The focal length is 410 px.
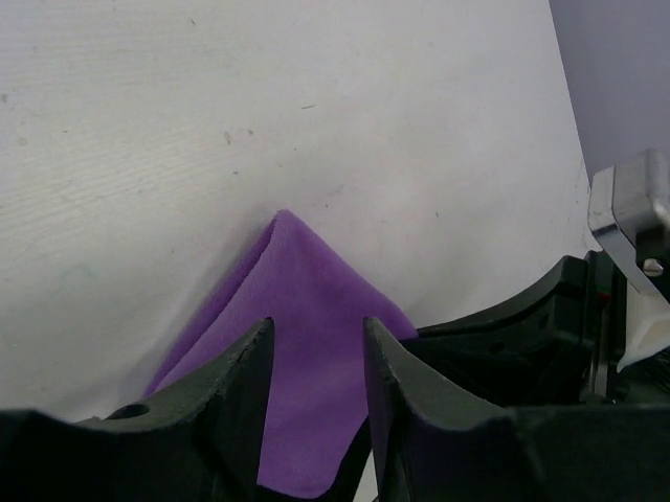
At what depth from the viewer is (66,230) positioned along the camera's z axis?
0.613ft

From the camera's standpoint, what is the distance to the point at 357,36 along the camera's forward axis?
0.298m

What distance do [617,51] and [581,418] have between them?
0.621m

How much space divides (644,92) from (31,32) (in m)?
0.608

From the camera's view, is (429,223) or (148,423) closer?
(148,423)

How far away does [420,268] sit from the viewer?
13.01 inches

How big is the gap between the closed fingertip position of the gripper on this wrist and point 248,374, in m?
0.051

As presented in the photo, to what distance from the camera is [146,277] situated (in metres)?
0.207

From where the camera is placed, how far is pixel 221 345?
0.213m

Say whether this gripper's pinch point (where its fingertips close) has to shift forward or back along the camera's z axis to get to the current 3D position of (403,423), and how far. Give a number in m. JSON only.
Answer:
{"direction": "back", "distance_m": 0.083}

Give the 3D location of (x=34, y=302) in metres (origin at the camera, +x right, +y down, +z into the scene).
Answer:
(-0.136, 0.021, 0.179)

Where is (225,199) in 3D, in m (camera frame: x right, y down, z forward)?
(-0.067, -0.032, 0.233)

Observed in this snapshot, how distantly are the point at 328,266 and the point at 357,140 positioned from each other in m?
0.103

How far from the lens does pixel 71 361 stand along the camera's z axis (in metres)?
0.186

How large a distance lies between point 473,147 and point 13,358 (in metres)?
0.365

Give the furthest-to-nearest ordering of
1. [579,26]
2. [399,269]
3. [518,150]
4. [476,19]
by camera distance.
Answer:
1. [579,26]
2. [518,150]
3. [476,19]
4. [399,269]

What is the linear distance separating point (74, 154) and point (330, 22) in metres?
0.189

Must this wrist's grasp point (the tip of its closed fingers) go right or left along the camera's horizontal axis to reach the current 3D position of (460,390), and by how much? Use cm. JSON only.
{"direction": "right", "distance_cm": 3.3}

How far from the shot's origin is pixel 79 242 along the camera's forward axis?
0.189 meters

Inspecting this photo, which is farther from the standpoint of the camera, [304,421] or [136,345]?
[304,421]

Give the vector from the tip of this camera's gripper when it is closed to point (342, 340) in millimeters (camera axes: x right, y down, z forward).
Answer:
(9, 30, 108)

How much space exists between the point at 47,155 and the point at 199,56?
0.095 m

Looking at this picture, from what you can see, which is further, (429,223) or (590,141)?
(590,141)

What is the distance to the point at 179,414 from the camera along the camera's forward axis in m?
0.067

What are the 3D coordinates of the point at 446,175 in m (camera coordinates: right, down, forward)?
(0.091, -0.069, 0.354)

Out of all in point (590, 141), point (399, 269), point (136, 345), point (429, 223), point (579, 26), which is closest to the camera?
point (136, 345)

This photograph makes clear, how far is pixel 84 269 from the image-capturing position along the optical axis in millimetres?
191
